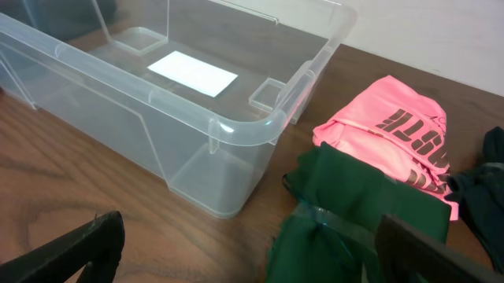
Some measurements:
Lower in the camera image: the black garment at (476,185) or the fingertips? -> the fingertips
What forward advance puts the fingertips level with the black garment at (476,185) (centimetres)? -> 15.8
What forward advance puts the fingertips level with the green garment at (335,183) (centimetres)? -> 11.5
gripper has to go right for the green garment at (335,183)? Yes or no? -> yes
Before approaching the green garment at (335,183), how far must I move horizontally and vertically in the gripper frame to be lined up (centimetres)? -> 7.3 right / 5.5 down
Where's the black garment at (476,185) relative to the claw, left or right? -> right
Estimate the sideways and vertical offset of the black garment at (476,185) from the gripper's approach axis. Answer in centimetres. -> 24.4 right / 8.7 down
